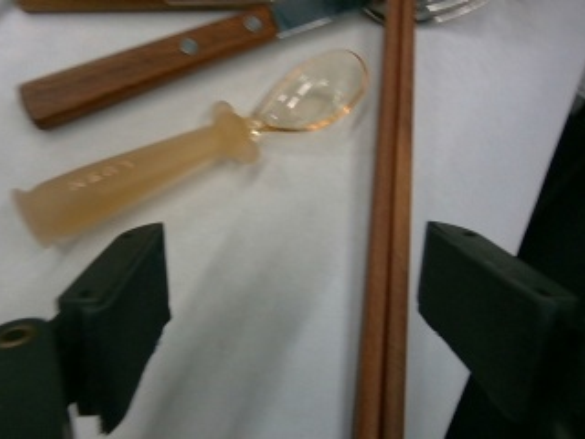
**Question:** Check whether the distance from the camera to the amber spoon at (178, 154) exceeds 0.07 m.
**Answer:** Yes

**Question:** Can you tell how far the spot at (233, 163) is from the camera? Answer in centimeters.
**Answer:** 14.9

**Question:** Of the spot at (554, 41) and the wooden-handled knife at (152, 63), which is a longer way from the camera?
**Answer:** spot at (554, 41)

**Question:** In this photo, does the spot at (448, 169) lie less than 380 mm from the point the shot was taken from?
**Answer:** Yes

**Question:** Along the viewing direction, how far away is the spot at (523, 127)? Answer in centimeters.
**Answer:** 18.3

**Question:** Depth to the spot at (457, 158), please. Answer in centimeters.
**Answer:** 17.1

